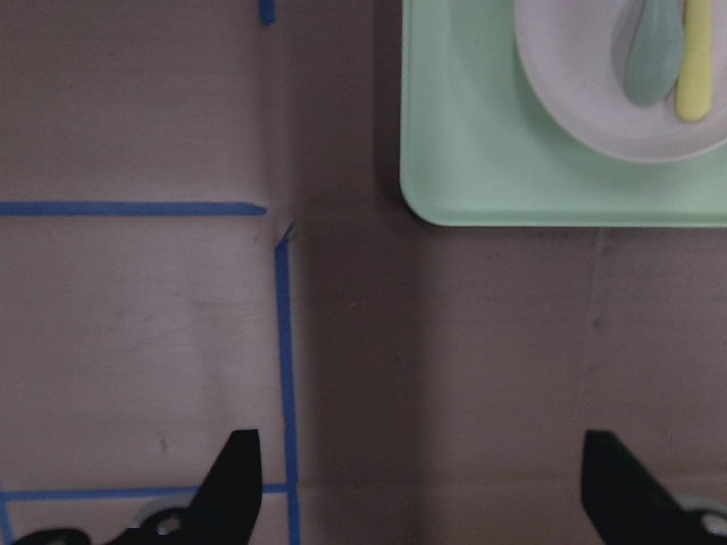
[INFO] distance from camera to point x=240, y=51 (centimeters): 36
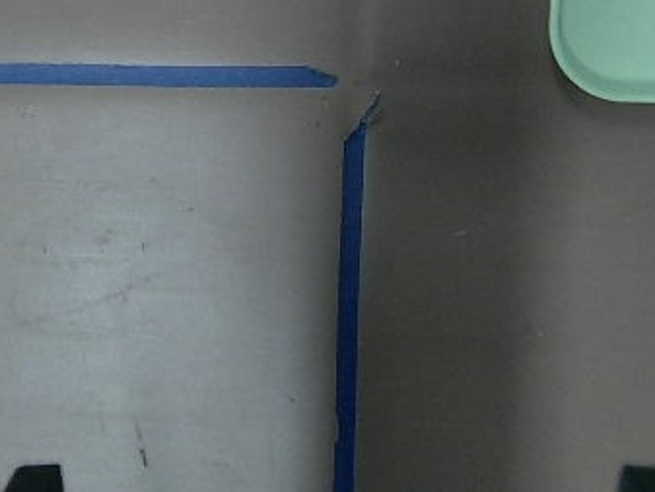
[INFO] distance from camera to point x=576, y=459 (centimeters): 47
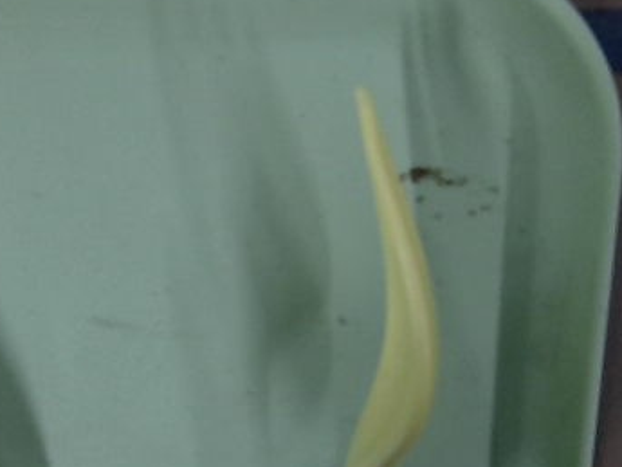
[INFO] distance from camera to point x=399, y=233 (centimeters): 14
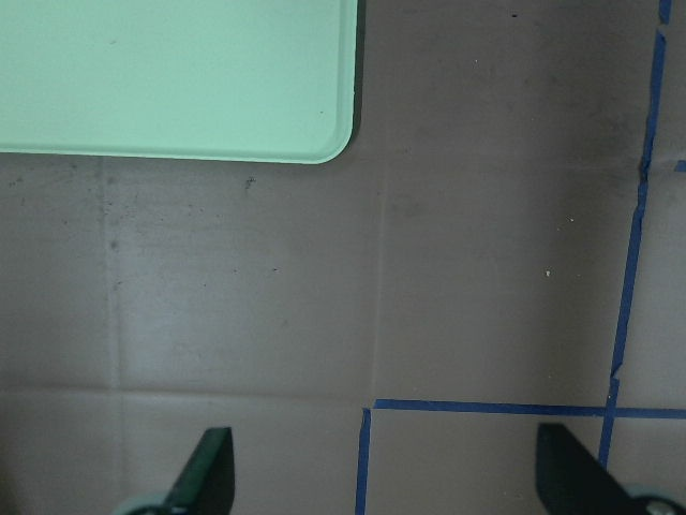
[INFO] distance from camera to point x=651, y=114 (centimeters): 44
